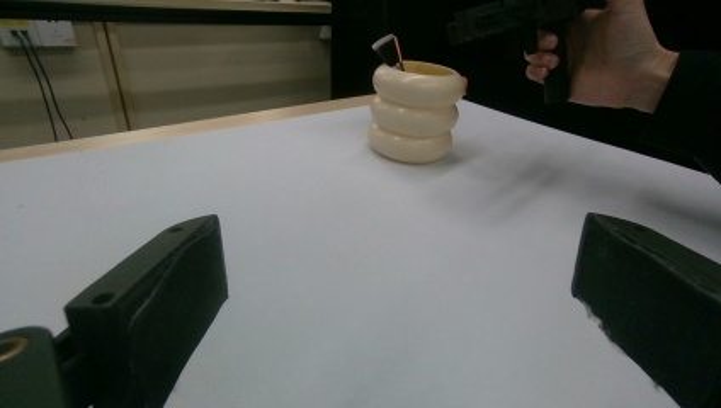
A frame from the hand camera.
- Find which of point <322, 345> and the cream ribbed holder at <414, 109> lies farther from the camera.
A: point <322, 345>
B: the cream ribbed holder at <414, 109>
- B
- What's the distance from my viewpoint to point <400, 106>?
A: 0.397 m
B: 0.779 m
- A
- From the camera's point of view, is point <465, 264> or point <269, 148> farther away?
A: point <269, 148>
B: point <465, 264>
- A
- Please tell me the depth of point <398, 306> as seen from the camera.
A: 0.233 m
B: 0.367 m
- A
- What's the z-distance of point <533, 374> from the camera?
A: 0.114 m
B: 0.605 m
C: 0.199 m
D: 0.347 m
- C
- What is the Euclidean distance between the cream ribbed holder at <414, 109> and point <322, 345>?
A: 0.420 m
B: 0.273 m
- B
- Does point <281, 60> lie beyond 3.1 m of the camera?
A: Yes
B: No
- B
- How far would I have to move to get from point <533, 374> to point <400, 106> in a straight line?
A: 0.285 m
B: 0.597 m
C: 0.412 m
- A
